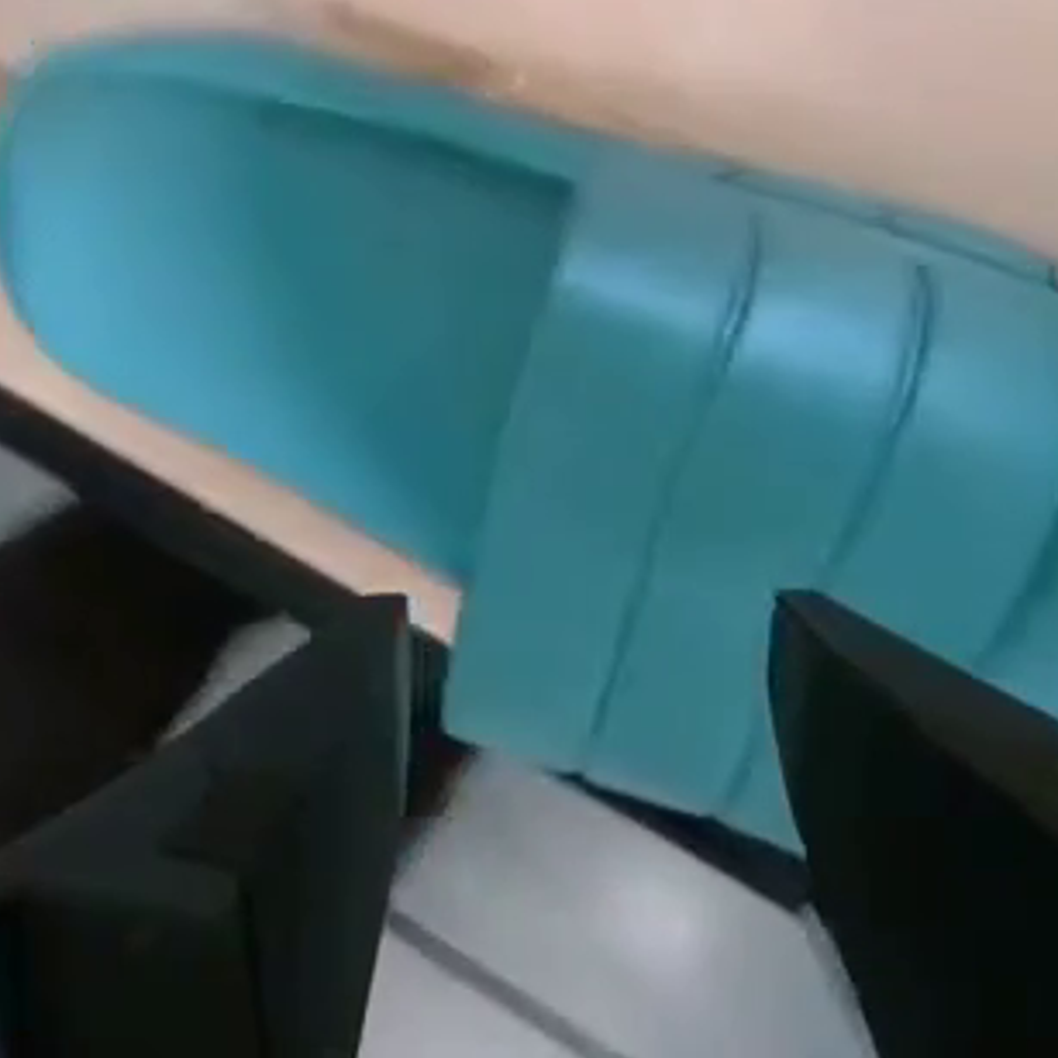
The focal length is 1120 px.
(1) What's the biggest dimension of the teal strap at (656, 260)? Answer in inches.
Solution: 3.8
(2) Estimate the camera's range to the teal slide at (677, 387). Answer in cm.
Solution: 15.3
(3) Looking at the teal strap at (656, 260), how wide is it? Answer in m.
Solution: 0.024
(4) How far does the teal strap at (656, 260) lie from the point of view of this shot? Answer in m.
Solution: 0.154
